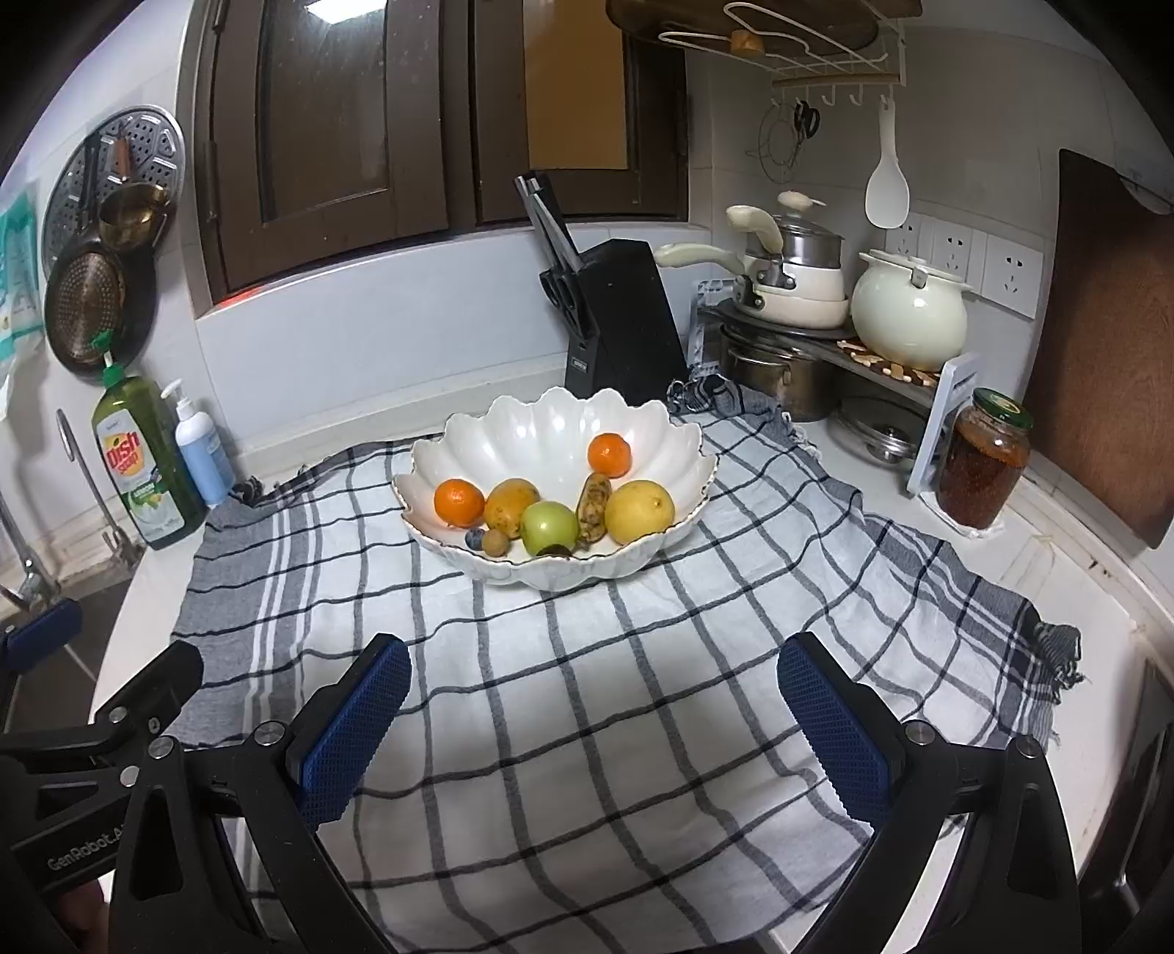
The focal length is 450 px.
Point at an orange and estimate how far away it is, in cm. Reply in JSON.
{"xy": [458, 501], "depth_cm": 38.4}
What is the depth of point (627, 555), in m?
0.30
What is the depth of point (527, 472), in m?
0.49
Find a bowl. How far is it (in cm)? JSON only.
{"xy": [540, 442], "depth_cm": 50.4}
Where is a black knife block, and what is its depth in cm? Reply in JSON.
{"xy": [625, 349], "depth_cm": 55.5}
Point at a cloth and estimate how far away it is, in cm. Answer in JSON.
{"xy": [593, 770], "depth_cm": 23.8}
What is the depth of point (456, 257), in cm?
50.9
